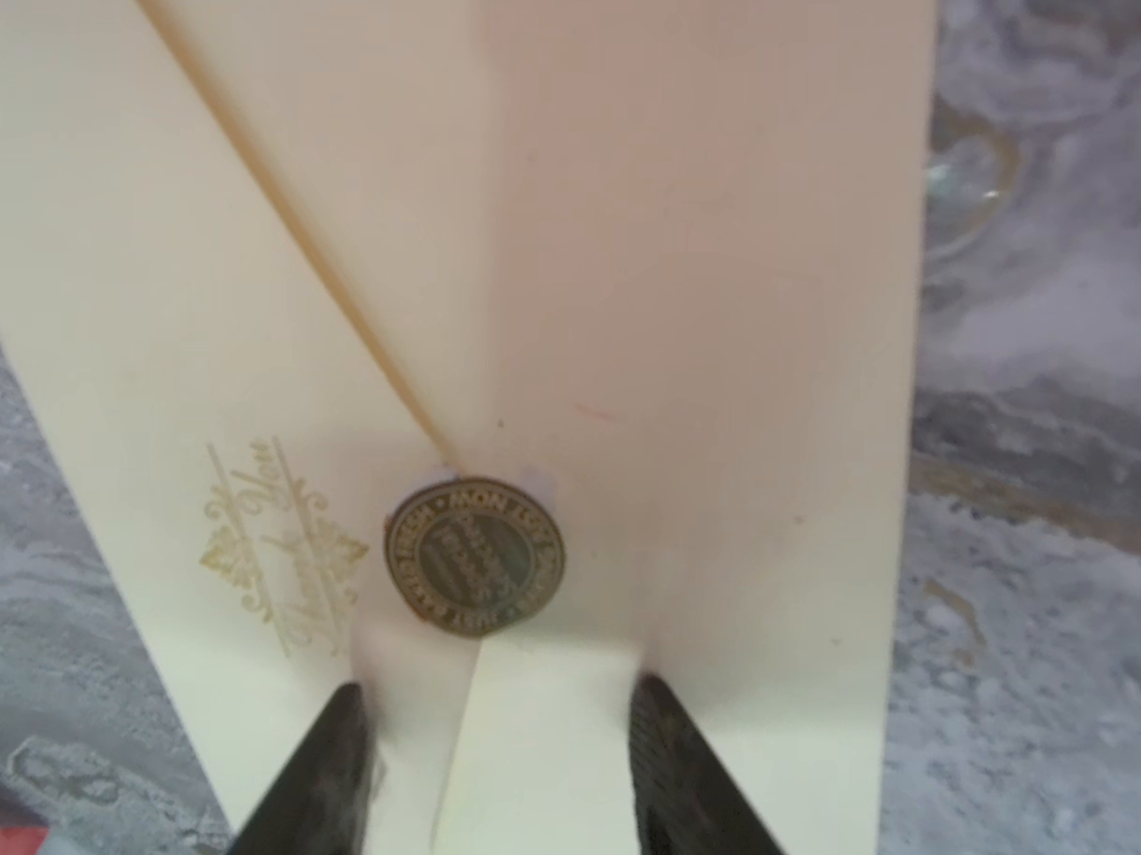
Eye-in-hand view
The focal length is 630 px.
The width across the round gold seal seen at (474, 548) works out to 2.5 centimetres.
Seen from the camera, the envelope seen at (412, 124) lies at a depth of 6.9 centimetres.
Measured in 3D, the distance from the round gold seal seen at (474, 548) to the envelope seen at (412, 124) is 5.2 centimetres.
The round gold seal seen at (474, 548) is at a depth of 8.7 centimetres.
